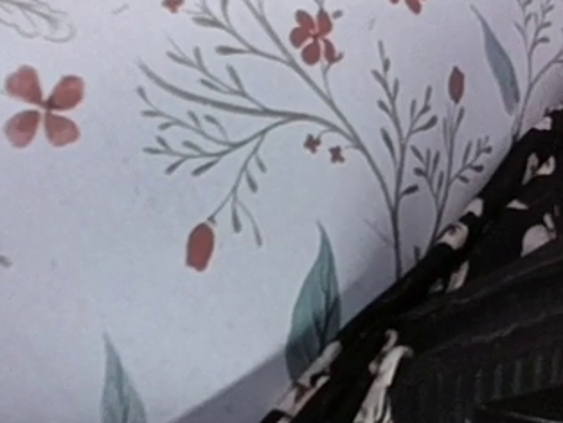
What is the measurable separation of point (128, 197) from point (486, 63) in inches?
4.27

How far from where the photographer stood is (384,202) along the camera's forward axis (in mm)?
134

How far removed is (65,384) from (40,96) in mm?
45

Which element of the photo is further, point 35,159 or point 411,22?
point 411,22

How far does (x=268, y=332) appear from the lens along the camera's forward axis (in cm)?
11.4

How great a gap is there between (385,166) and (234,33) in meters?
0.045

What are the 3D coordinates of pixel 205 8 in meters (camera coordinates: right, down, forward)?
(-0.014, -0.038, 0.109)

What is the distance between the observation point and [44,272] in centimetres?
9.0

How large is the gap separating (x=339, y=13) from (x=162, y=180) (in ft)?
0.182

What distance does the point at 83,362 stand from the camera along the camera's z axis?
9.3 cm

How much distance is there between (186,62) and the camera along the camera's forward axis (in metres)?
0.106

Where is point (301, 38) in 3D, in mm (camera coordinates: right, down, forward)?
(4, -35, 122)

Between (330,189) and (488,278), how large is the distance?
37 millimetres

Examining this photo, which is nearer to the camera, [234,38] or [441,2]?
[234,38]

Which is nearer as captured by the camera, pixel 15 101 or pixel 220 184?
pixel 15 101

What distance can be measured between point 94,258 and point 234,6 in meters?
0.054

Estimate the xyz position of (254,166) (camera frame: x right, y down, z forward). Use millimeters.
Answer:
(-5, -8, 114)

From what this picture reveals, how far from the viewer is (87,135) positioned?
0.096 metres

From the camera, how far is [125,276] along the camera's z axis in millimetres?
98

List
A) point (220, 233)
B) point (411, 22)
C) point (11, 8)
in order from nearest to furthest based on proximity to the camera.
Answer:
point (11, 8)
point (220, 233)
point (411, 22)

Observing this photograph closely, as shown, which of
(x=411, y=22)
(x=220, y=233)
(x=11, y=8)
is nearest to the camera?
(x=11, y=8)

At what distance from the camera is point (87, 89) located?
0.096m

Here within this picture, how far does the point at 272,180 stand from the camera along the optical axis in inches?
4.58
